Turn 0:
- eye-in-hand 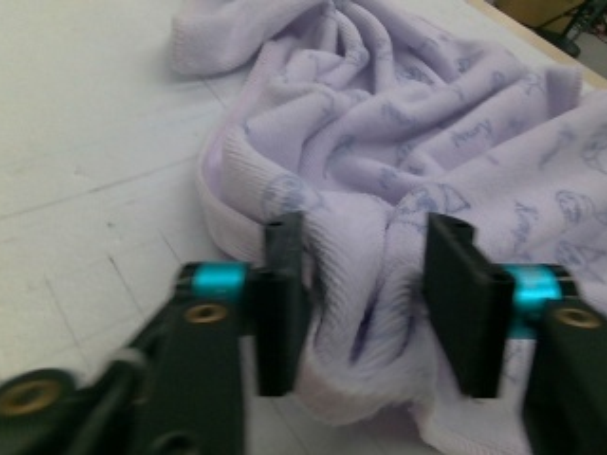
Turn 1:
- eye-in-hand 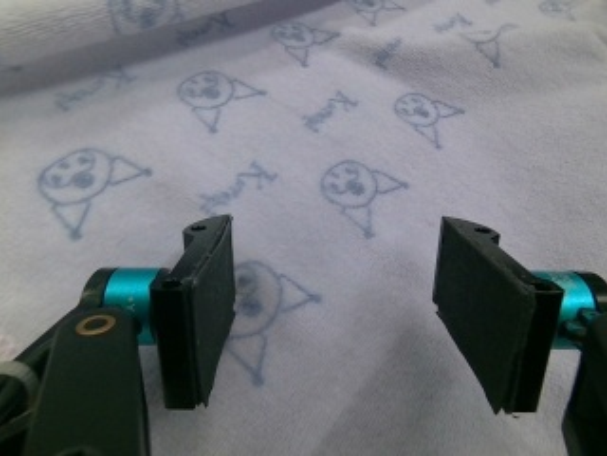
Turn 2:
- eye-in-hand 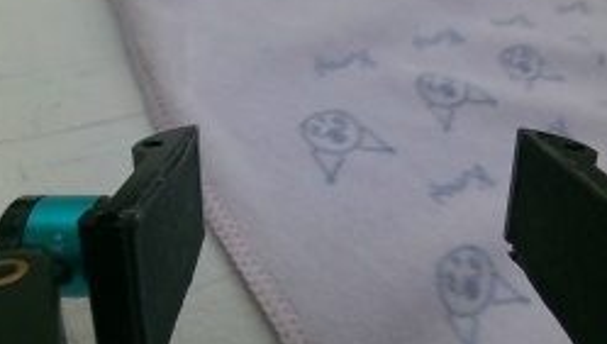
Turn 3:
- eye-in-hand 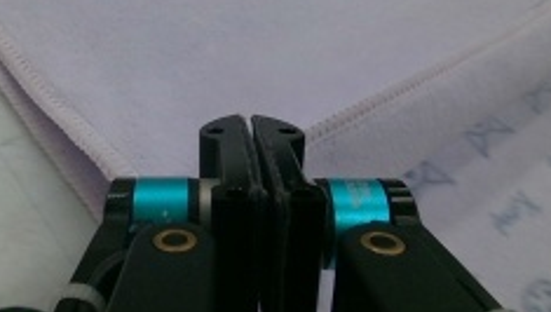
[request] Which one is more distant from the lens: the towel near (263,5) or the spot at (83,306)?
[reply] towel near (263,5)
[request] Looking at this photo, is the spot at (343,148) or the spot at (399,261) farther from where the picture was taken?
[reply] spot at (343,148)
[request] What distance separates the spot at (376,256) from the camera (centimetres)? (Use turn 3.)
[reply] 7.2
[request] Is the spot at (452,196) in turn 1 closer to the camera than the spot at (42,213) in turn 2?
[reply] No.
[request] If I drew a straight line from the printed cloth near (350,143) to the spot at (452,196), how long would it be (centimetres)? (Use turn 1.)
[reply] 4.4
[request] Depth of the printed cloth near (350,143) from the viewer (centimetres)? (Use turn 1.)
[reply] 16.4
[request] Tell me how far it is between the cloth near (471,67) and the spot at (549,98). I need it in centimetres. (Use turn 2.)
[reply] 3.6
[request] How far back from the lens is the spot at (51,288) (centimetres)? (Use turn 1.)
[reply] 9.6
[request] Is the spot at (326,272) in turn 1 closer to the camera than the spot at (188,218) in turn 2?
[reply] No.
